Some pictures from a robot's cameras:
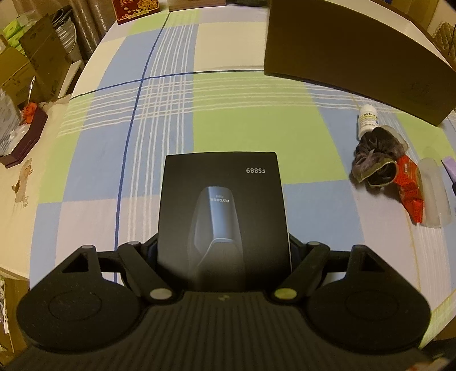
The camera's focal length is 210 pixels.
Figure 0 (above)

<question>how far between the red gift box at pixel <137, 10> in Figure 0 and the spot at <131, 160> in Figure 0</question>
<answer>412 mm.</answer>
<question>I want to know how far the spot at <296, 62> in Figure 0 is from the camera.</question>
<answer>228 mm.</answer>
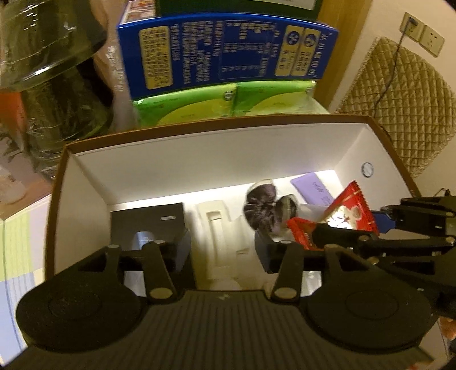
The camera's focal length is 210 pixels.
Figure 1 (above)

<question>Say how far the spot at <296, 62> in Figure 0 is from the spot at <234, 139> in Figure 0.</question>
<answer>138 mm.</answer>
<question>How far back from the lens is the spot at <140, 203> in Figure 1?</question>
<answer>253 mm.</answer>
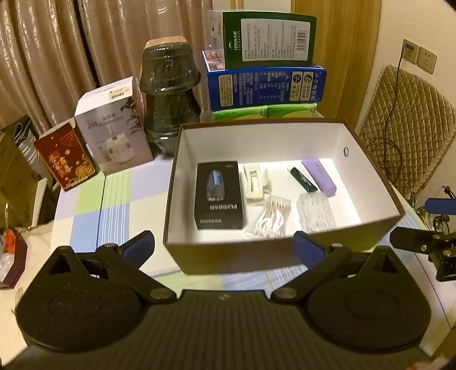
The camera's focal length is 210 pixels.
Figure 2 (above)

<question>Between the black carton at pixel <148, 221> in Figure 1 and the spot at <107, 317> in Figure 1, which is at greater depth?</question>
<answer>The black carton at pixel <148, 221> in Figure 1.</answer>
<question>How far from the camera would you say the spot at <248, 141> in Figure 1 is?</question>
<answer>207 mm.</answer>
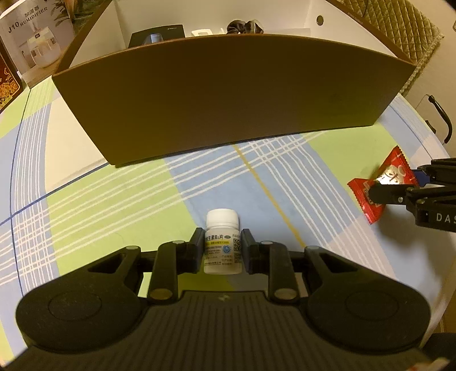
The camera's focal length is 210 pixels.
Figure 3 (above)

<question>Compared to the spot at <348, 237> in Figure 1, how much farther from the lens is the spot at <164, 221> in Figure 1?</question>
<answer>79 mm.</answer>
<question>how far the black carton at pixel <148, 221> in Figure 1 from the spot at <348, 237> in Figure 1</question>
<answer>174 mm.</answer>
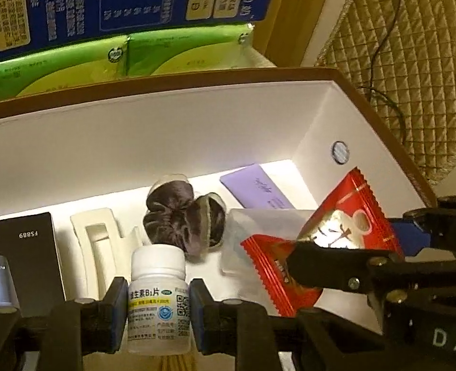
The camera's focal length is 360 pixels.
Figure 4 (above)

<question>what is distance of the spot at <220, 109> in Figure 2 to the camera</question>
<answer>456 mm.</answer>
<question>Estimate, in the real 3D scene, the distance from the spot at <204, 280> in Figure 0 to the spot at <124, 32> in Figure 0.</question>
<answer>485 mm.</answer>
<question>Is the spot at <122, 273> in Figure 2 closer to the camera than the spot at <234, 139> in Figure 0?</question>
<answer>Yes.</answer>
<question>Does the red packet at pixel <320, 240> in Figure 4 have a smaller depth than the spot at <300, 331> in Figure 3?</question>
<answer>No.</answer>
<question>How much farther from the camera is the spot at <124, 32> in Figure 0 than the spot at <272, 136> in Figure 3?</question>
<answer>111 mm.</answer>
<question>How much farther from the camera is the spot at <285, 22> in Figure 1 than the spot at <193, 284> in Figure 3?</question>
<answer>33 mm.</answer>
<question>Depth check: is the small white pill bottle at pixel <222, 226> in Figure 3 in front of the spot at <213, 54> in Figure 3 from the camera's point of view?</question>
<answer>No.</answer>
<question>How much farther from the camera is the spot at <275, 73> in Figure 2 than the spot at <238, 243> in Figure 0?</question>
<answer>298 mm.</answer>
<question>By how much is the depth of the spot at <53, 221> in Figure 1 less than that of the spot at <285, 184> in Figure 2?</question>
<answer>311 mm.</answer>
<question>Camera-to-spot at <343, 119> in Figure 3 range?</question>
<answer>215 mm.</answer>
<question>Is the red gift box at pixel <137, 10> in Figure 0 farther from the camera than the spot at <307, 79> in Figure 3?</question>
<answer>Yes.</answer>
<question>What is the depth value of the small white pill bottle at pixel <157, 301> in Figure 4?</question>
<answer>134 mm.</answer>
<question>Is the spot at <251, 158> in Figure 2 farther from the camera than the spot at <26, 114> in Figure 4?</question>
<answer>Yes.</answer>
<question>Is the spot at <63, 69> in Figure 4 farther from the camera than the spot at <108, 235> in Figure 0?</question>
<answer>Yes.</answer>
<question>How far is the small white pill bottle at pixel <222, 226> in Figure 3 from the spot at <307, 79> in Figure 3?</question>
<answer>133 mm.</answer>
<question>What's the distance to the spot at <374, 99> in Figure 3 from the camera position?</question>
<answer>187 mm.</answer>
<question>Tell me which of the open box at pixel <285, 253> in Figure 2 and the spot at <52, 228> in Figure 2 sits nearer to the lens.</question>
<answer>The open box at pixel <285, 253> in Figure 2.</answer>
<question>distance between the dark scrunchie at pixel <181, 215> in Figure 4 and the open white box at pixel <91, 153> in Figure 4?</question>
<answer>79 mm.</answer>
